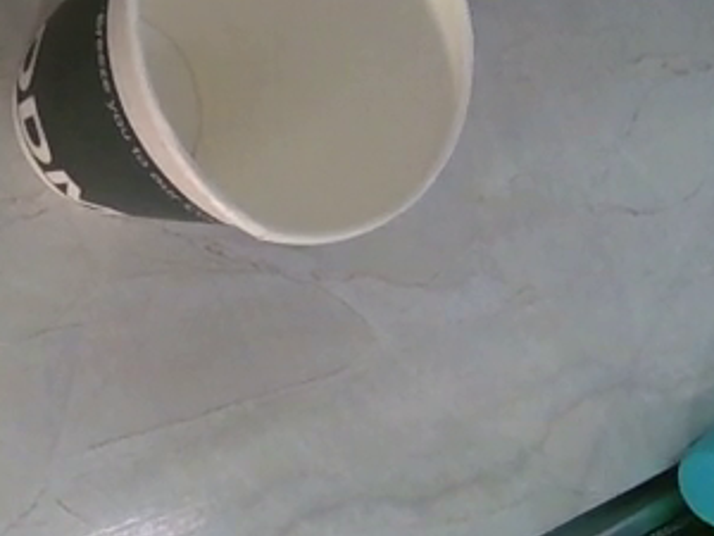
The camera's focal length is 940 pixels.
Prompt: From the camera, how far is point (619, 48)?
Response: 0.433 metres.

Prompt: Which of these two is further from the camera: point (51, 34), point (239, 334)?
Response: Point (239, 334).

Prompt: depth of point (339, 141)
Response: 0.227 metres.

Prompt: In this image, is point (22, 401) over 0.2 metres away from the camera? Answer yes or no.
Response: Yes.

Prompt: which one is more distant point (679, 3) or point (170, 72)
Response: Point (679, 3).

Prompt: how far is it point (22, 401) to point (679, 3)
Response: 0.353 metres.

